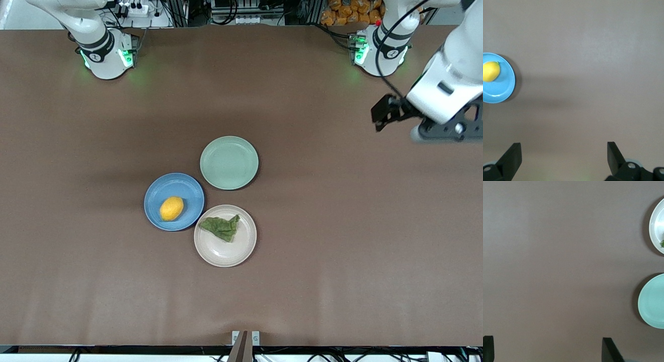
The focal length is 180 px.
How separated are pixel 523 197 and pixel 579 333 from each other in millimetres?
494

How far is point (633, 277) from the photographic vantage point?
2.083 ft

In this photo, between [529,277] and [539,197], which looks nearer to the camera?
[539,197]

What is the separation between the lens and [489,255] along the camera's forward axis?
0.587m

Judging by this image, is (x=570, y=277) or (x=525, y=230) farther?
(x=570, y=277)

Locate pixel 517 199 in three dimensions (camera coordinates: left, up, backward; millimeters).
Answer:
(175, 223, -564)

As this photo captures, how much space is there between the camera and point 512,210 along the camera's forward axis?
568mm

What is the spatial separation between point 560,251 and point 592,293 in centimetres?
17.7

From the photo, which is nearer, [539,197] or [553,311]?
[539,197]

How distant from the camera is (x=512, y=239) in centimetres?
58.4

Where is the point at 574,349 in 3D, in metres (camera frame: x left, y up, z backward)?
(-0.002, -0.287, -0.667)

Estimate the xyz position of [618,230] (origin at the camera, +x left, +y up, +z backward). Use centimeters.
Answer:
(-14.4, 13.2, -60.3)

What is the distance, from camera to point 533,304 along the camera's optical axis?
0.626m

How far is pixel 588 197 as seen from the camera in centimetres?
57.9

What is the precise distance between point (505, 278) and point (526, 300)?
4.13 inches

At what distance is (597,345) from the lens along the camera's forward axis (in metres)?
0.670

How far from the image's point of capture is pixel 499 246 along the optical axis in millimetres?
584

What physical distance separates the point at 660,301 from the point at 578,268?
1.003ft

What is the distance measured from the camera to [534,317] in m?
0.636

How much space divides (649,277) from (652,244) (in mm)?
111

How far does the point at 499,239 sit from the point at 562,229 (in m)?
0.208
